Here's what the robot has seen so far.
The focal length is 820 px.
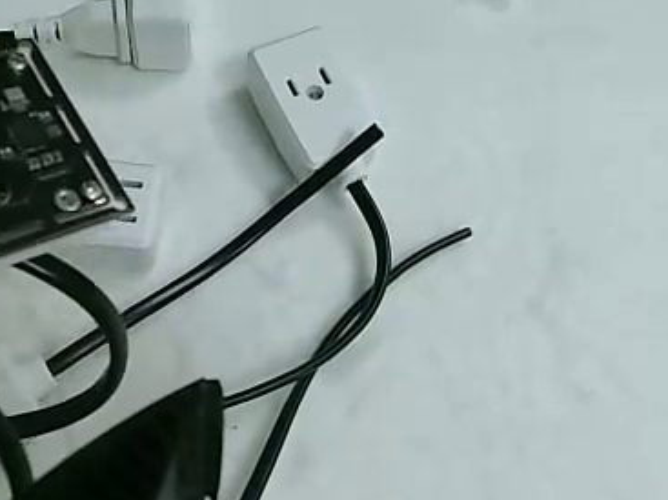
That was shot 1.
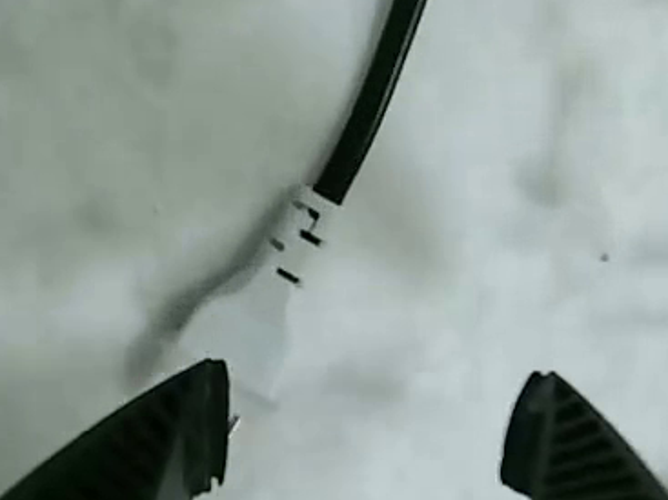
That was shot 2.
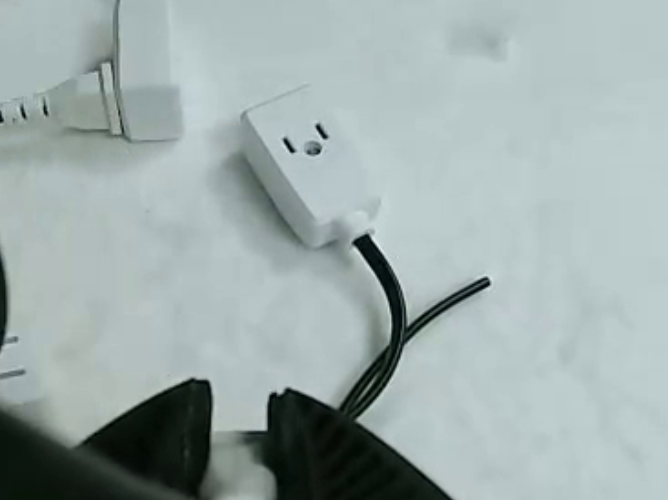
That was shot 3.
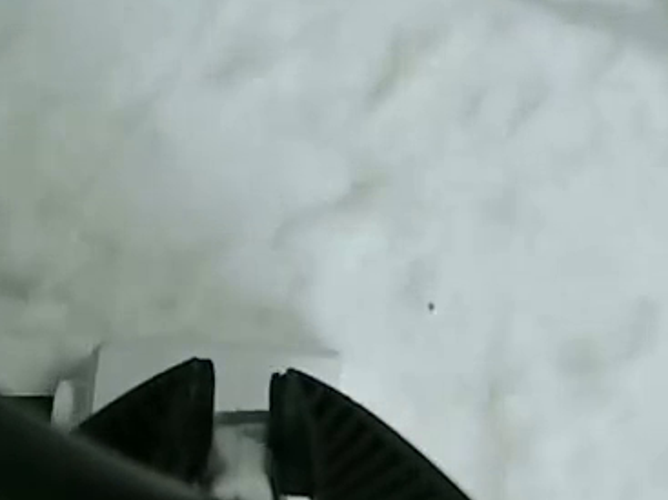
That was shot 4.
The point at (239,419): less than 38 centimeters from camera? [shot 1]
Yes
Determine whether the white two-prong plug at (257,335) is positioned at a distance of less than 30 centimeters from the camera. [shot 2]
Yes
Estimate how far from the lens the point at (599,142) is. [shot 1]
30.5 centimeters.
